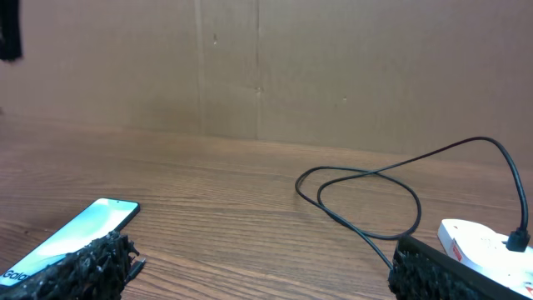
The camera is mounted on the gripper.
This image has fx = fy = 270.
<question>Report the 3D vector pointing from the gripper's fingertips to the plug. Axes: x right, y down, z forward. Units: mm.</question>
<answer>(268, 58, 187)</answer>
<question>what's the x/y/z offset of the phone from the fingertips in mm? camera axes: x right, y down, z forward</question>
<answer>(-225, 63, 284)</answer>
